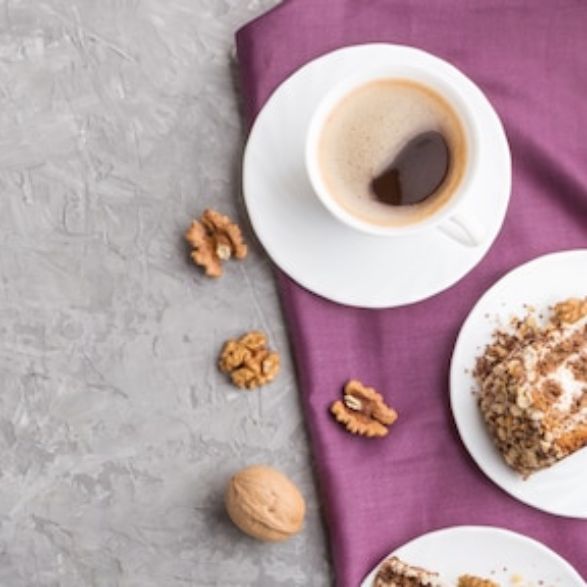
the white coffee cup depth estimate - 34.4in.
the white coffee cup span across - 3.6in.
